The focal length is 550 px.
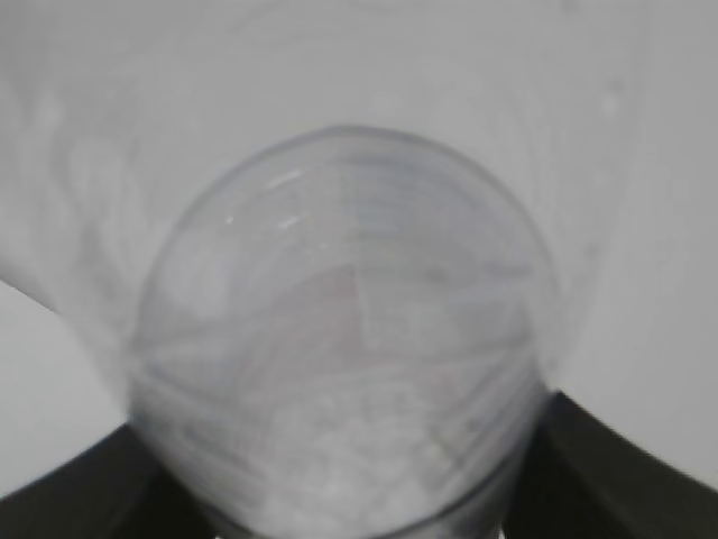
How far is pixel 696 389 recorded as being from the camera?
1.013ft

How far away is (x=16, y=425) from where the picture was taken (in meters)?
0.377

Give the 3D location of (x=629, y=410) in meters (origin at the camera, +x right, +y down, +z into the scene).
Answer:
(0.159, 0.095, 0.329)

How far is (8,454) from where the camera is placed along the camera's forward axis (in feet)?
1.240

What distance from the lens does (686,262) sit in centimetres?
29.5

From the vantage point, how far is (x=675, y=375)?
12.29 inches

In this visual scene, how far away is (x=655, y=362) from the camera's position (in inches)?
12.41

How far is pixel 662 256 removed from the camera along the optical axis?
30.0cm

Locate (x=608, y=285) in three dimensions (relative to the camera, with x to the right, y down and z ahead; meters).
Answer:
(0.140, 0.021, 0.314)

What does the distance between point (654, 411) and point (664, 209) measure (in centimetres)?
11.9

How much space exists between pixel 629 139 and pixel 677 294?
0.289ft

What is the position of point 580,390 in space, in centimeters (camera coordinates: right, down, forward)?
(13.3, 8.5, 33.6)

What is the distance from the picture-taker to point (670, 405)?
318 mm

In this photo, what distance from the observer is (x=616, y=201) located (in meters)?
0.301
